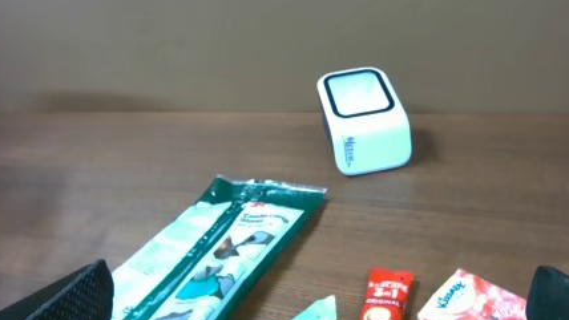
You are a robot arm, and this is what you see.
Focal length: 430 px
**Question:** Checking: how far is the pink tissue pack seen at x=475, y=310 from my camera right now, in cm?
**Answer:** 28.2 centimeters

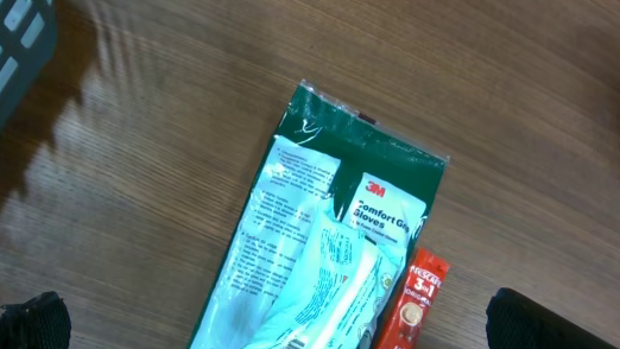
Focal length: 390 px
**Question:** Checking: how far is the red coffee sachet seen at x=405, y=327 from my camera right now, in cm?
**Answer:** 29.7 centimeters

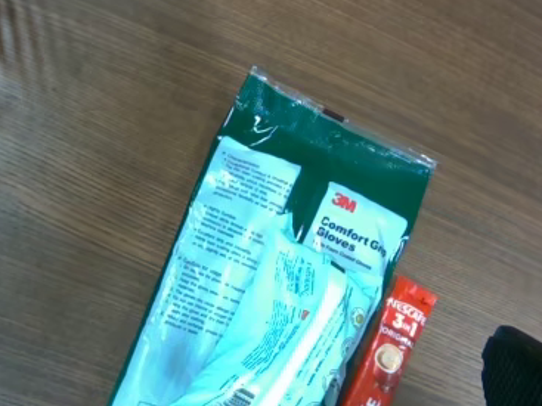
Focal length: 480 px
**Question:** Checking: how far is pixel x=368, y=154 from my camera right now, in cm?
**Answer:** 31.0 centimeters

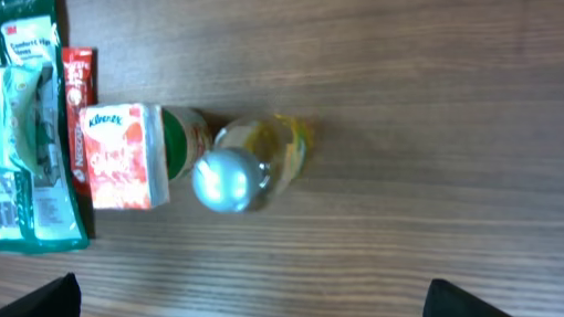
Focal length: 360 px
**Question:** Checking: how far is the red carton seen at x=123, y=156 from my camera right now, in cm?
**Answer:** 23.5 centimeters

